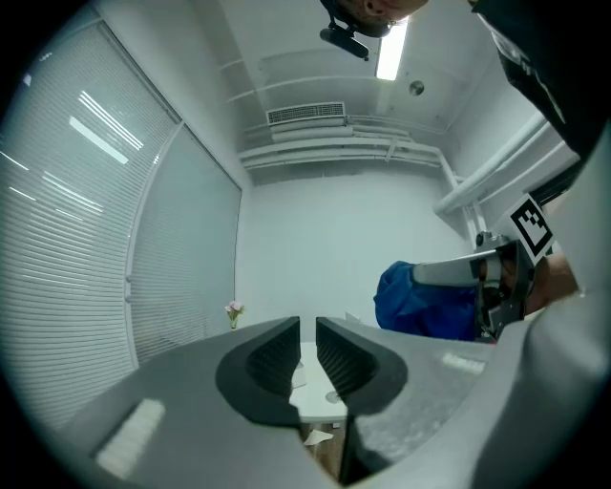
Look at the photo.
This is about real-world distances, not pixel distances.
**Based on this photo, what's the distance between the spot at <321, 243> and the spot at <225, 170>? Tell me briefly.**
Straight line: 134 centimeters.

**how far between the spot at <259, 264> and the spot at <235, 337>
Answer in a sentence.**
It comes to 167 centimeters.

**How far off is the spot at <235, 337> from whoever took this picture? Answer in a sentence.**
It's about 6 centimeters away.

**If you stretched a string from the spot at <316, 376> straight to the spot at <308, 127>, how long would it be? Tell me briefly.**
Around 211 centimeters, point to point.

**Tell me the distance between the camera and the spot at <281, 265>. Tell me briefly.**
Estimated at 162 centimeters.

